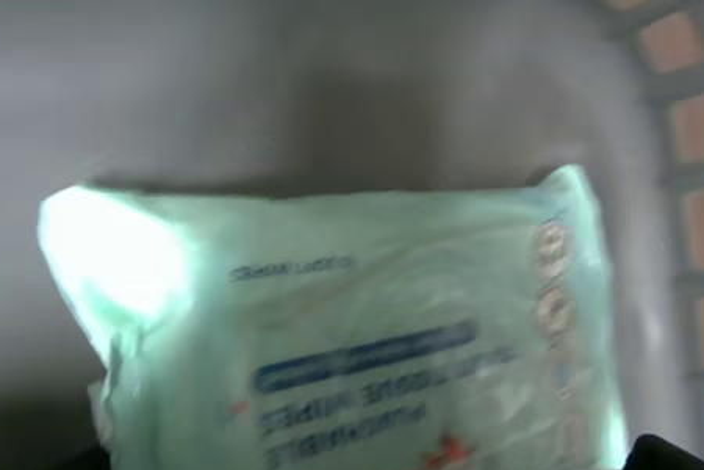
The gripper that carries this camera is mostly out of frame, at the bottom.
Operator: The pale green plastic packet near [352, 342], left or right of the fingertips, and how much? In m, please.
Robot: 0.004 metres to the left
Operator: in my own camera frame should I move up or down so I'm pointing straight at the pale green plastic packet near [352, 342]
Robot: Up
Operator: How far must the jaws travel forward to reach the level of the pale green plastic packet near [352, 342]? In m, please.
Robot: Approximately 0.007 metres
